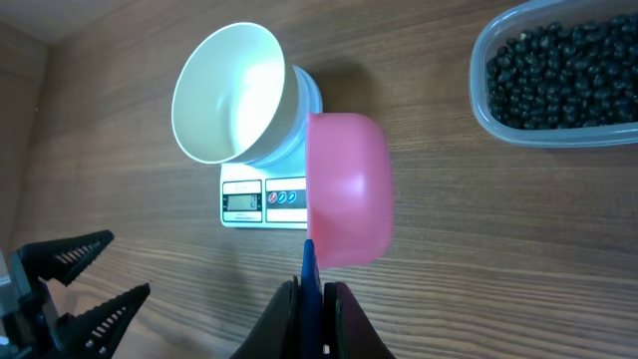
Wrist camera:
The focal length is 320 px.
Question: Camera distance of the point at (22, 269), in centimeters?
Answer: Maybe 31.0 cm.

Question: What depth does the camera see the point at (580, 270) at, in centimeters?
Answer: Maybe 27.1 cm.

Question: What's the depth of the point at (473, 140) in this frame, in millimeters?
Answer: The point at (473, 140) sits about 329 mm away.

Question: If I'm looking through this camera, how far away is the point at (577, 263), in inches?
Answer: I'd estimate 10.7 in.

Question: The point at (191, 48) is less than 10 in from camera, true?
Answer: no

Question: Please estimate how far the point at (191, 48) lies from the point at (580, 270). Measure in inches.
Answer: About 24.4 in, straight-line.

